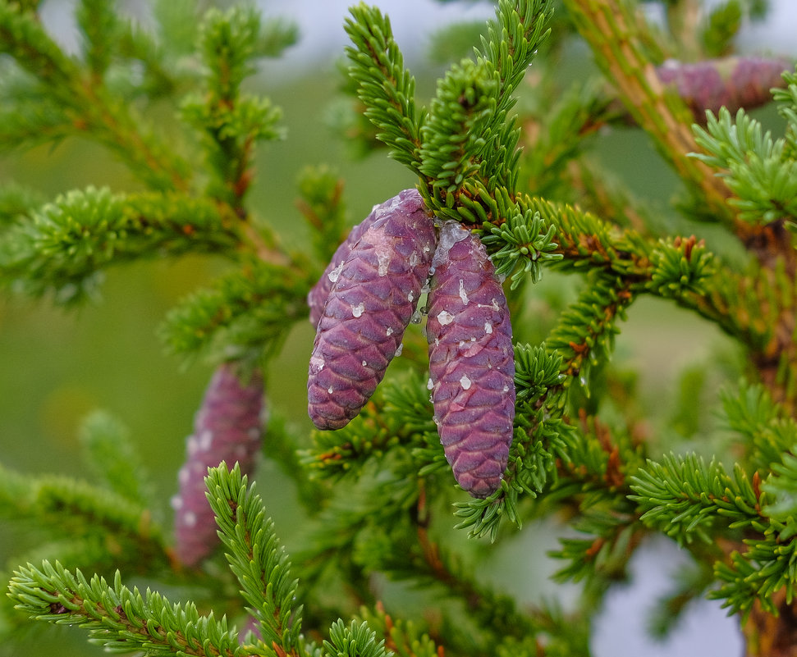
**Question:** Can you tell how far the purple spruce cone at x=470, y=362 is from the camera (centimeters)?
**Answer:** 22

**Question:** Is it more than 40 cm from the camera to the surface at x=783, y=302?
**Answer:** nope

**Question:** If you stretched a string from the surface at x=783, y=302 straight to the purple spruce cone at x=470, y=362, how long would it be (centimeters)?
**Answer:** 15

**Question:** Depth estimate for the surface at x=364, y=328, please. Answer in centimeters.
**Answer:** 22

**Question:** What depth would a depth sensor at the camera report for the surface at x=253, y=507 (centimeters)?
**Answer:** 23

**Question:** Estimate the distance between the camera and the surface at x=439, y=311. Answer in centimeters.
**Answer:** 22

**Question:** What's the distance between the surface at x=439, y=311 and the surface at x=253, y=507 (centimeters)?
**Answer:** 7

